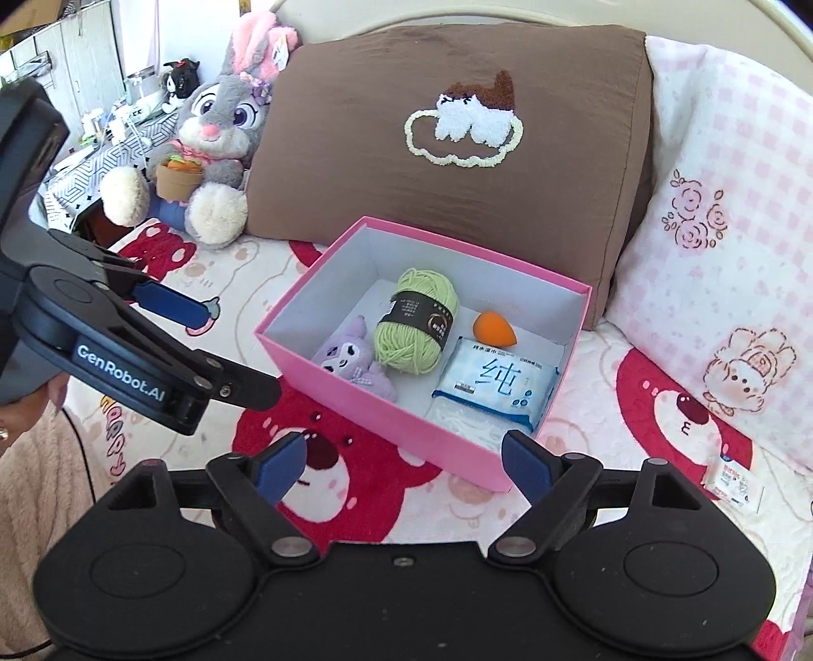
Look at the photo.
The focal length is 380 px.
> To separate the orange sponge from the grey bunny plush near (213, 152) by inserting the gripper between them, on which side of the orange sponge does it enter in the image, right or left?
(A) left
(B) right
A
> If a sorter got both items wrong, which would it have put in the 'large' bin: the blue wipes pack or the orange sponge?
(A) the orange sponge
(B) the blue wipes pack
A
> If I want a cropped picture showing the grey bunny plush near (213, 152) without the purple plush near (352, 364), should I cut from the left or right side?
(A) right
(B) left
A
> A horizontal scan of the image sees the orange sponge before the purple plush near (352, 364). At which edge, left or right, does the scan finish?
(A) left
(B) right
A
